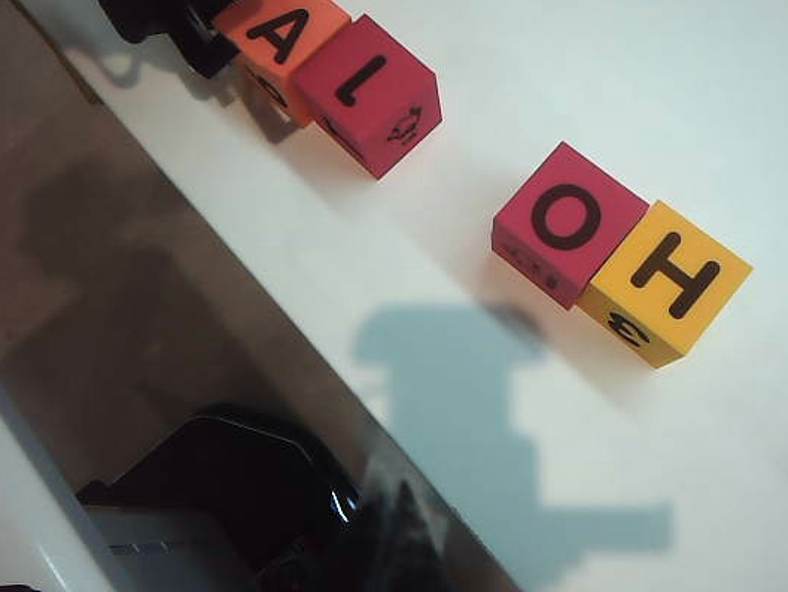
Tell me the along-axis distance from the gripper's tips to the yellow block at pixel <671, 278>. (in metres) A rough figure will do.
Approx. 0.18 metres
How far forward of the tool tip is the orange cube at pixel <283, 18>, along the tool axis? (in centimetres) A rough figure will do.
Approx. 28 centimetres
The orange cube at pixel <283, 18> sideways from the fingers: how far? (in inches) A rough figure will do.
3 inches left
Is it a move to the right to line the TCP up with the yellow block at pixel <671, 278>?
Yes
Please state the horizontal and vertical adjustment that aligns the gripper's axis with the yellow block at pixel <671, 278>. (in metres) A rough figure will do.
0.10 metres right, then 0.09 metres down
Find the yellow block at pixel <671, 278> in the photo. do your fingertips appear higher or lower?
Lower
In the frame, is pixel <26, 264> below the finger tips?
No
